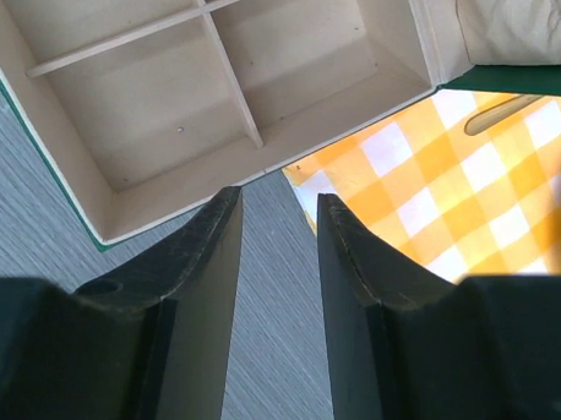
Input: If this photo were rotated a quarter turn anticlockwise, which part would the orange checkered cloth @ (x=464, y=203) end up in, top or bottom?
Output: top
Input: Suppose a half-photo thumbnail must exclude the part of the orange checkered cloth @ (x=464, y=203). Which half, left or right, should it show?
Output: left
